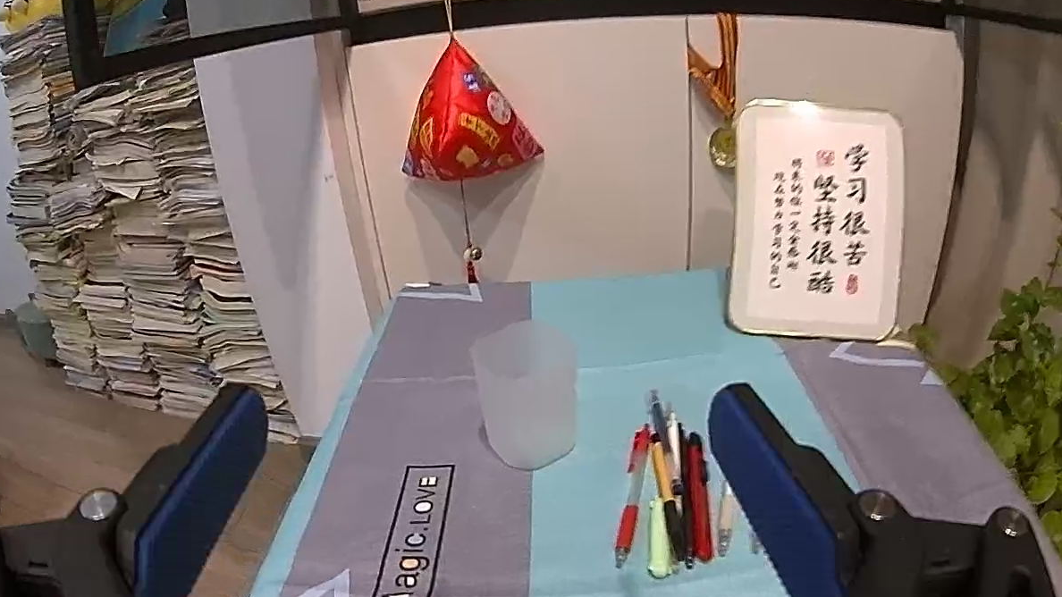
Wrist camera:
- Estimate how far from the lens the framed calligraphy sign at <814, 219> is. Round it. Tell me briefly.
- Maybe 50 cm.
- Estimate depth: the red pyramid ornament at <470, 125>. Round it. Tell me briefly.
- Around 70 cm.
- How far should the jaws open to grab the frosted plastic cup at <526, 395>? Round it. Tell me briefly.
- Roughly 7 cm.
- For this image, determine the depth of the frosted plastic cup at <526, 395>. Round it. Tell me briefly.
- About 37 cm from the camera.
